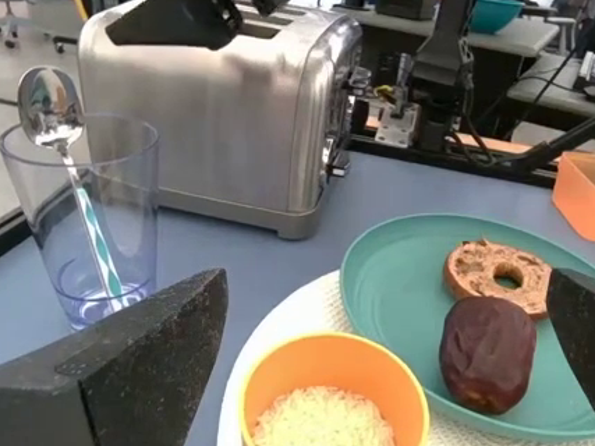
Comparing the spot at (307, 230) with the metal spoon at pixel (48, 101), the object at greater depth is the spot at (307, 230).
Between the spot at (567, 396) and the spot at (322, 407), the one lying at greater depth is the spot at (567, 396).
Measured from the camera, the spot at (567, 70) is 976 millimetres away.
Of the spot at (130, 439) and the spot at (467, 351), the one in front from the camera's view is the spot at (130, 439).
